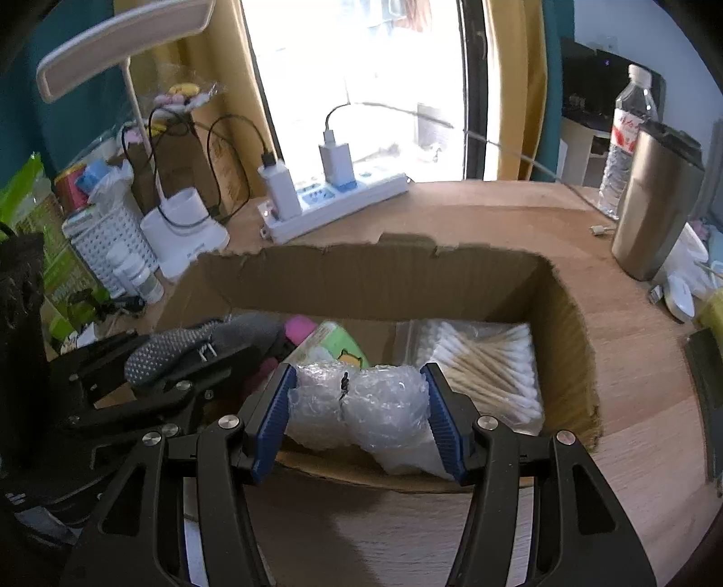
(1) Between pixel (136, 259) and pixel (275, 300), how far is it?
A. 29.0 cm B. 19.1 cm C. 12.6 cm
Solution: B
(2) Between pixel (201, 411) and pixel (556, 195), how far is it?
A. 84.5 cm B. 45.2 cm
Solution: B
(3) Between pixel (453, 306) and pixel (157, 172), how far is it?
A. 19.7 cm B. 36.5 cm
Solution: B
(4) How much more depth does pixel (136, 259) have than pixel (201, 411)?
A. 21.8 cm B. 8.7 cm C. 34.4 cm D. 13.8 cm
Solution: D
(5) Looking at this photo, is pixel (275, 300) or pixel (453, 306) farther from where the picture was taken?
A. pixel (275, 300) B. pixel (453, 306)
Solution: A
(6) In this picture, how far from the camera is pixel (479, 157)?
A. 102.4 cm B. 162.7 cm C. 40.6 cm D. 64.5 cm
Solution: A
